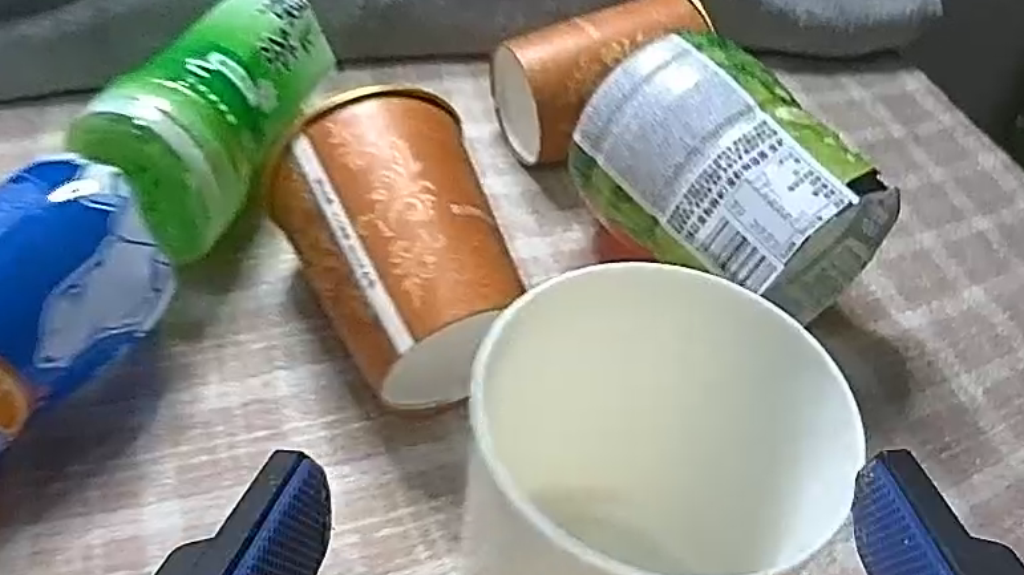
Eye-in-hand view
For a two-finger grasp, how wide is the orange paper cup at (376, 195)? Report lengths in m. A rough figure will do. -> 0.06
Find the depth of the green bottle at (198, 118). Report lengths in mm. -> 235
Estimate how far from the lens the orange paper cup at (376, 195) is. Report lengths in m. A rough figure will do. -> 0.22
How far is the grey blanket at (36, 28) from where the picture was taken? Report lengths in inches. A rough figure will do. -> 12
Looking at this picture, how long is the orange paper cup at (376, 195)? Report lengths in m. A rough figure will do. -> 0.10
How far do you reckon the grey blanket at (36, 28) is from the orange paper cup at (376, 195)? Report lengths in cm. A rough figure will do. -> 21
